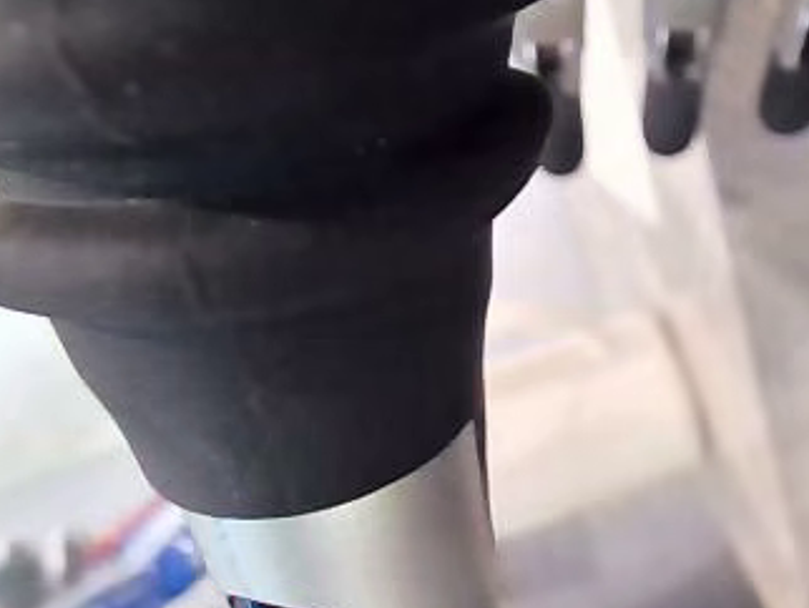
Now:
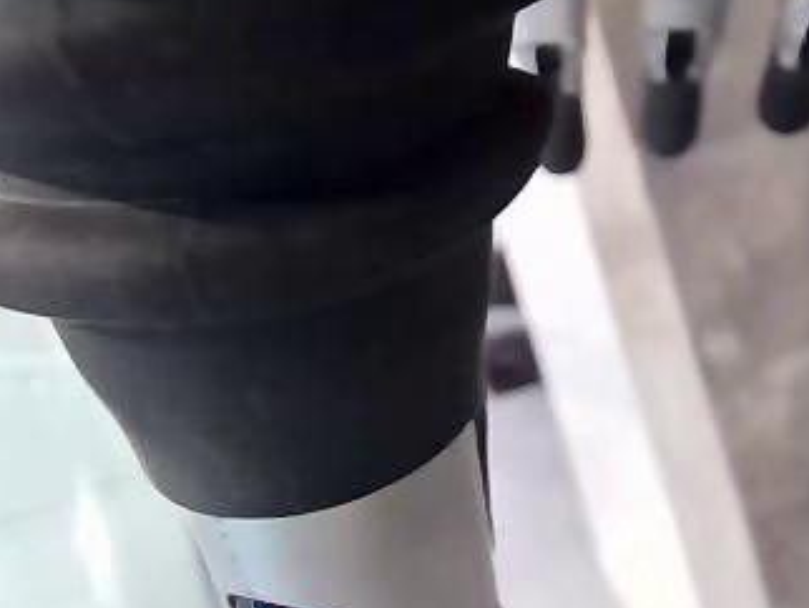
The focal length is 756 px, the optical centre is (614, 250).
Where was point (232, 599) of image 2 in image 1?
on the gripper
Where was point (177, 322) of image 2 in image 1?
on the gripper
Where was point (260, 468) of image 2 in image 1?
on the gripper
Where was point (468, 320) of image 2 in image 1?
on the gripper
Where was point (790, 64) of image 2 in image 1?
on the gripper
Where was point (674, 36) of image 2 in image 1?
on the gripper
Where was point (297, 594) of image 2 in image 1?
on the gripper
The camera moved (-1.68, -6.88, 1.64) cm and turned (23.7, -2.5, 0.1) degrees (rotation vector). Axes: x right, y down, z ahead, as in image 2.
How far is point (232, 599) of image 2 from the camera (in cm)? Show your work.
Match in image 1: it moves with the camera, so can't triangulate
Estimated depth ≈ 7.5 cm
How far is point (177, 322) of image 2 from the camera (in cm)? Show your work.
Match in image 1: it moves with the camera, so can't triangulate
Estimated depth ≈ 5.4 cm
